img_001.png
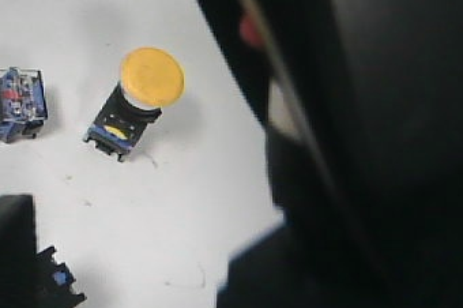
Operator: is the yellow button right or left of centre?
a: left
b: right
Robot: a
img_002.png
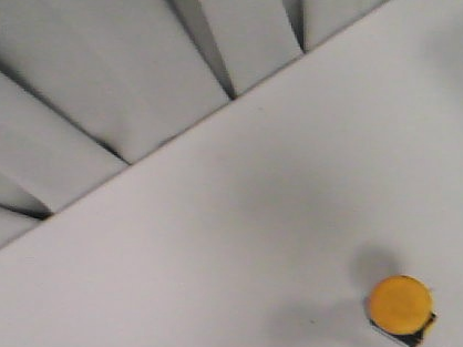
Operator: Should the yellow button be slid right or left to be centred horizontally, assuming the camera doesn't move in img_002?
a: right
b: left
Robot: b
